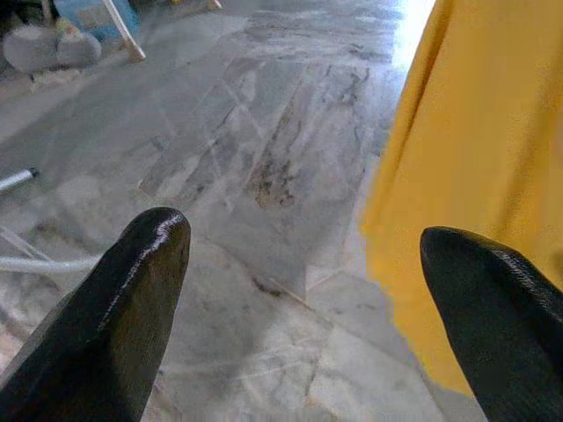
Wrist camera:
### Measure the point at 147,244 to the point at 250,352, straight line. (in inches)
28.5 inches

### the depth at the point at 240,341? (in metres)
0.755 metres

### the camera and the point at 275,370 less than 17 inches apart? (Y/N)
N

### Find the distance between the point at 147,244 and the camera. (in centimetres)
7.6 centimetres

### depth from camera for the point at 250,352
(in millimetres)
739 millimetres

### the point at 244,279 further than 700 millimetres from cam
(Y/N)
Y

